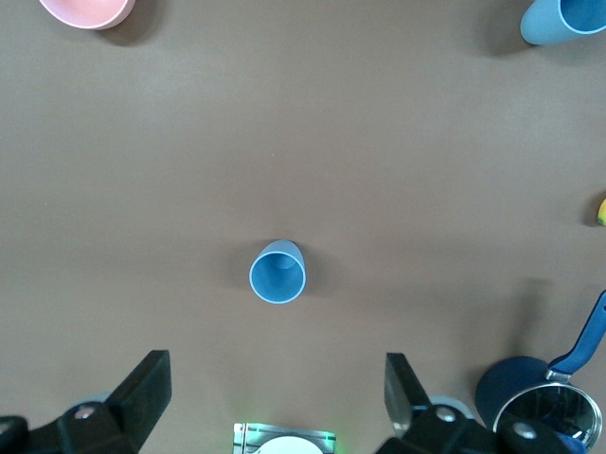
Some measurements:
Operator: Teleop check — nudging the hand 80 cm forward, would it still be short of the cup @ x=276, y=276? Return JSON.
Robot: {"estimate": false}
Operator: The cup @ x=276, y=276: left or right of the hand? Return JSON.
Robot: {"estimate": "left"}
